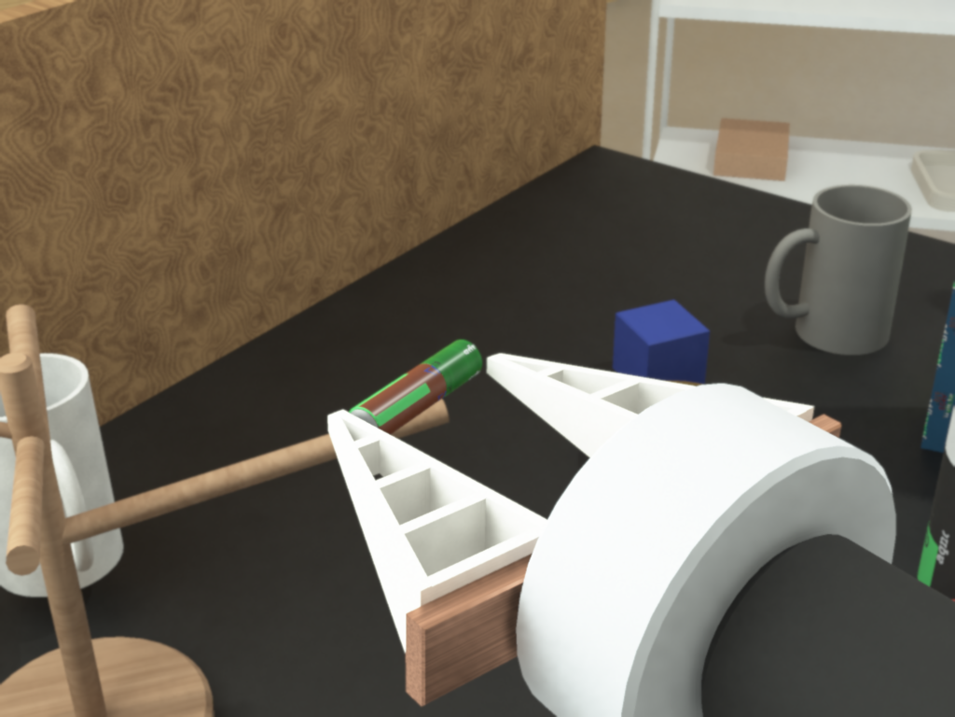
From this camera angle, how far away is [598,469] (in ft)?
0.826

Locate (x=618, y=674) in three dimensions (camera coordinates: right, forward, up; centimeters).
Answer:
(2.5, 23.8, -5.6)

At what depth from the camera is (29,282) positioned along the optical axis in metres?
0.838

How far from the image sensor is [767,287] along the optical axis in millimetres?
982

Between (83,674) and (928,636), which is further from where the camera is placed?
(83,674)

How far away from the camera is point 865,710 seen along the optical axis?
0.221 m

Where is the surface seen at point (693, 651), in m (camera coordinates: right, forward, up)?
(0.039, 0.244, -0.053)

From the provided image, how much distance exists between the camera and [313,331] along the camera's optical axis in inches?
40.65

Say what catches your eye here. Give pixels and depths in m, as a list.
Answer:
- block [660, 344]: 0.924 m
- mug [846, 269]: 0.963 m

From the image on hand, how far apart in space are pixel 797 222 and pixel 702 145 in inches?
36.30

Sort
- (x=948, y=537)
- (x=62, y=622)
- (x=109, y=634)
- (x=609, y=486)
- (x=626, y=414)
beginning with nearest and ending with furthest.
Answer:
1. (x=609, y=486)
2. (x=626, y=414)
3. (x=62, y=622)
4. (x=948, y=537)
5. (x=109, y=634)

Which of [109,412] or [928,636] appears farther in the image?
[109,412]

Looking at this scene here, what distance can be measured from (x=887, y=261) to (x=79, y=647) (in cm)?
61.5

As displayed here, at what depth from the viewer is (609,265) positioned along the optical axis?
112.2cm

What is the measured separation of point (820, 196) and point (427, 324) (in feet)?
1.019

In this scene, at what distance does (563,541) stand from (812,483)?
47 millimetres

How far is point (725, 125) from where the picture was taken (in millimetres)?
2053

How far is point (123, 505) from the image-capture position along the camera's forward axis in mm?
619
